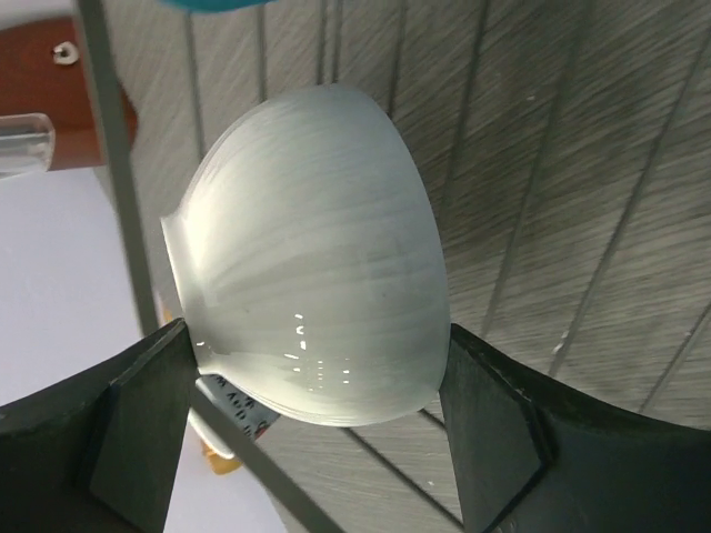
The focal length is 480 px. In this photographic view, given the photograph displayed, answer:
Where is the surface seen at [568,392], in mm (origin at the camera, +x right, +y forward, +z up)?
(39, 90, -23)

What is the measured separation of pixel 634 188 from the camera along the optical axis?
16.2 centimetres

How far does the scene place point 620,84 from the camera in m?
0.15

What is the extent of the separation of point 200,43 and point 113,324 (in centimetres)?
39.9

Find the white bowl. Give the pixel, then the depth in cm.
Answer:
(313, 289), 11.3 cm

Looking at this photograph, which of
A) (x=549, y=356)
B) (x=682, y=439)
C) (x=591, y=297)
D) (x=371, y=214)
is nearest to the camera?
(x=682, y=439)

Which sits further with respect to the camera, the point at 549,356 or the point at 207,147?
the point at 207,147

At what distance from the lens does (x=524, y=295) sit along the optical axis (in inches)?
8.15

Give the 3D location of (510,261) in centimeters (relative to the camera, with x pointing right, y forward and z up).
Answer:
(6.4, 20.5, 0.2)

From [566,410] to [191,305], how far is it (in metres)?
0.09

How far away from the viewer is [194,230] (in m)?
0.12

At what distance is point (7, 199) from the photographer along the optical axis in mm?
529

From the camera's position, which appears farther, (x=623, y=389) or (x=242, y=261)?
(x=623, y=389)

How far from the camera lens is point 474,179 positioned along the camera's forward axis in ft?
0.66

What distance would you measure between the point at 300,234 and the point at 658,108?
117 mm

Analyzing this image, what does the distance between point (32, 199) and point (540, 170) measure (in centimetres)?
58.5

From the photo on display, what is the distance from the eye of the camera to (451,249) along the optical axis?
224 millimetres

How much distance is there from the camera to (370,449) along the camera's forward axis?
346mm
